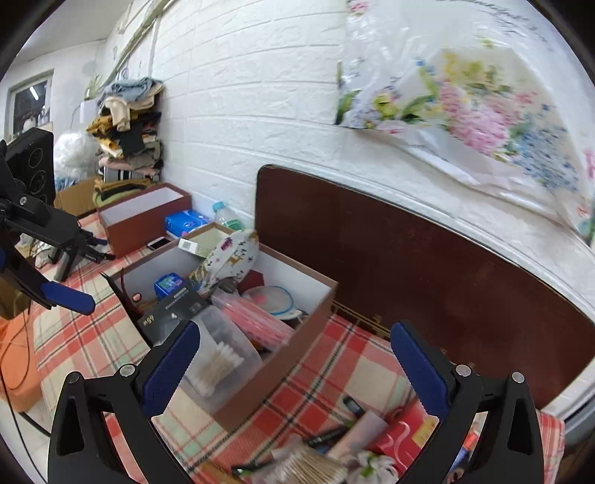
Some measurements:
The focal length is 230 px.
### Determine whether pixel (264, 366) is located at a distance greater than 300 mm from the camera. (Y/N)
N

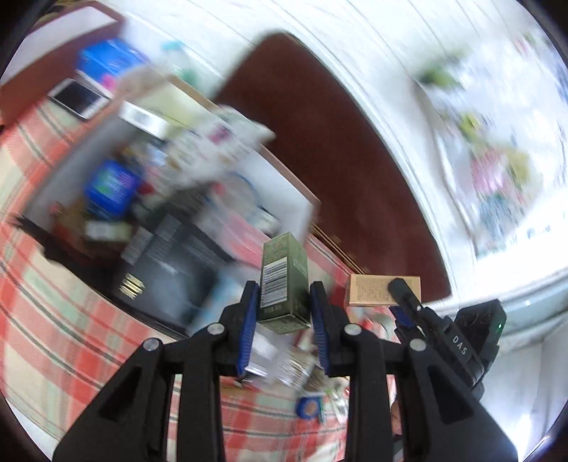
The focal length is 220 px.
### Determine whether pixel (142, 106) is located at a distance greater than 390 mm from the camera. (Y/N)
N

